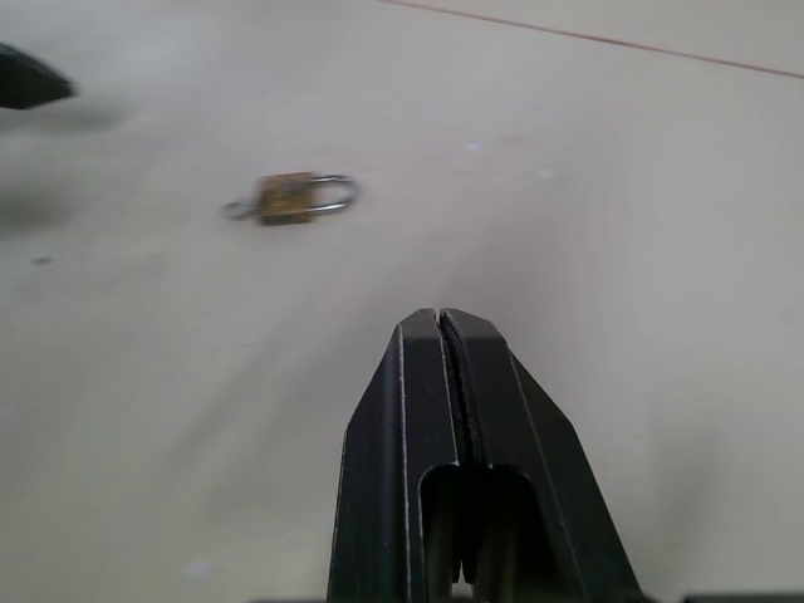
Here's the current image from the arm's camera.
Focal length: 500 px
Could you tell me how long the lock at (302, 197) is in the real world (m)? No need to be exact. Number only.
0.06
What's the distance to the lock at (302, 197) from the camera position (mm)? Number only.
205
